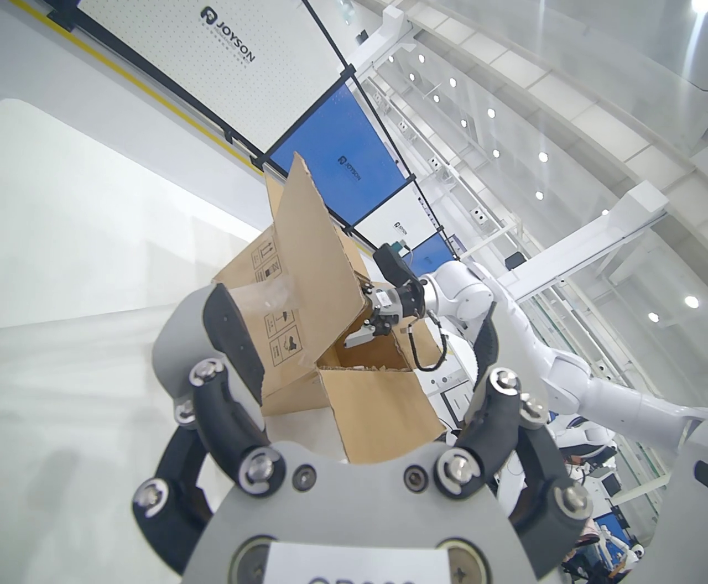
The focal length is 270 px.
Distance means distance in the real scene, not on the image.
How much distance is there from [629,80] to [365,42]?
5.630 metres

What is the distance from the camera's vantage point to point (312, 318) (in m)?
0.297

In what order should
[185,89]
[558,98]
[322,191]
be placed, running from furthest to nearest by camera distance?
1. [558,98]
2. [322,191]
3. [185,89]

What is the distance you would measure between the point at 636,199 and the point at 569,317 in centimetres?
288.5

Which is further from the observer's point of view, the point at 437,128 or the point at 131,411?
the point at 437,128

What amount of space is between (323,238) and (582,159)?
8.080 metres

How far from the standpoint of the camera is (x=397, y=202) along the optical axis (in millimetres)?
3459

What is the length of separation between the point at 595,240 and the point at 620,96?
296.9cm

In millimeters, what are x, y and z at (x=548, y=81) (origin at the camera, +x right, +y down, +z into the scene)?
(4249, -4786, 5531)

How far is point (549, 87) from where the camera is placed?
5518mm

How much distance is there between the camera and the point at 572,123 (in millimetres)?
5350

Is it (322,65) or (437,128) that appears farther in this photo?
(437,128)

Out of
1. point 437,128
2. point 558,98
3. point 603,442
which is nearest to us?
point 603,442

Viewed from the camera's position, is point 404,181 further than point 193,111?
Yes

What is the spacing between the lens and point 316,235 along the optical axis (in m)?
0.307

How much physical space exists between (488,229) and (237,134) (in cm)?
608.3

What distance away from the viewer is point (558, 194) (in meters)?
5.847

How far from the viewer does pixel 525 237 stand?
633.4 cm

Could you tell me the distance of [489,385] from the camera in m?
0.081

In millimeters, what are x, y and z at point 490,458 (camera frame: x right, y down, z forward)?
(31, 40, 62)

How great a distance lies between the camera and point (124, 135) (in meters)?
1.281

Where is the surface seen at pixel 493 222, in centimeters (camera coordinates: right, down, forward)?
(331.0, -174.3, 654.2)

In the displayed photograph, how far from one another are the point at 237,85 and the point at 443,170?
5.972 m
